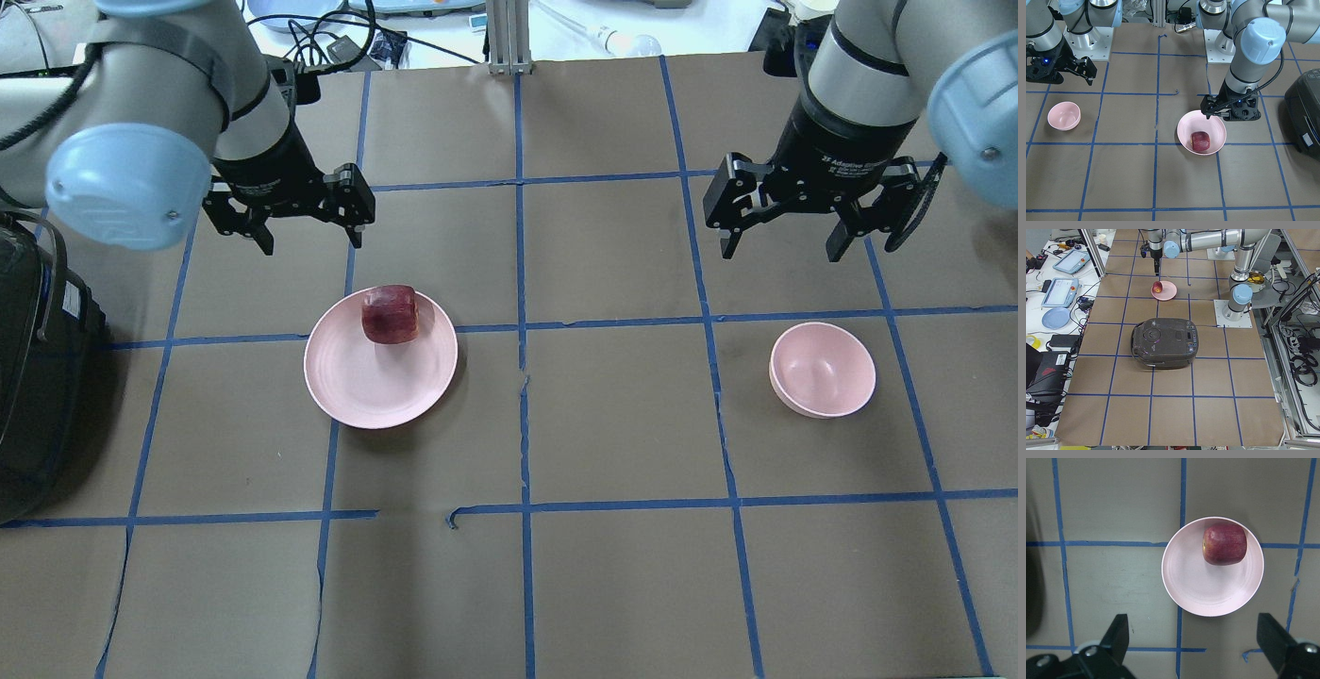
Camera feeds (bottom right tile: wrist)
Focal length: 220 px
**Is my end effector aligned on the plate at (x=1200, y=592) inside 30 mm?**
No.

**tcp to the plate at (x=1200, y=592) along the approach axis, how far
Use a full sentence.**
In the gripper's forward direction, the gap from the tips to the plate at (x=1200, y=592) measures 276 mm.

